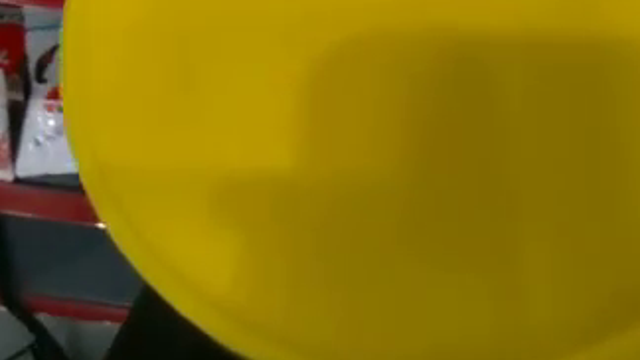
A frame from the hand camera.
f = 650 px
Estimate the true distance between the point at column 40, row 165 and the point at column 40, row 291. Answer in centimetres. 44.1
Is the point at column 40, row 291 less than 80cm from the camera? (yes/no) no
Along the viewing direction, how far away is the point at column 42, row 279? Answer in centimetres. 106.5
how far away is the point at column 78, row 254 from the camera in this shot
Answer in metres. 1.078
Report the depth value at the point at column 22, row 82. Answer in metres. 0.705
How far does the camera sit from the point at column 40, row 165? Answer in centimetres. 69.5
